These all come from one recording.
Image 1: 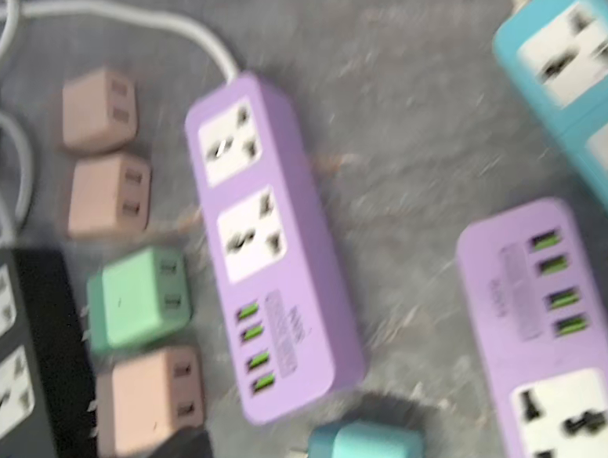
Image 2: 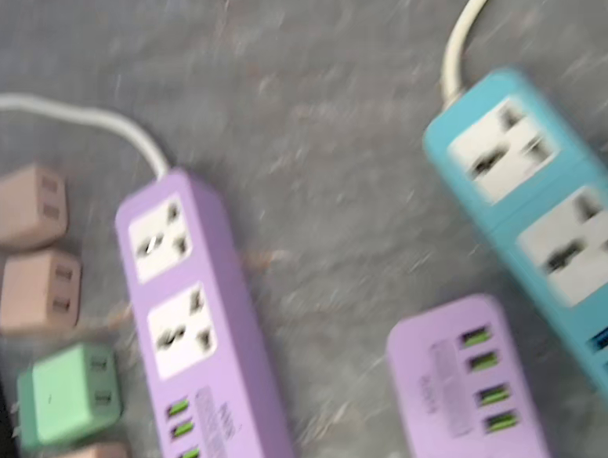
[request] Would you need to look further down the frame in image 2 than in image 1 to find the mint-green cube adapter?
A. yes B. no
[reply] A
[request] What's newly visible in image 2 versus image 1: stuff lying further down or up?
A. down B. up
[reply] B
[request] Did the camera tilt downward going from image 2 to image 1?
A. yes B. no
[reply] A
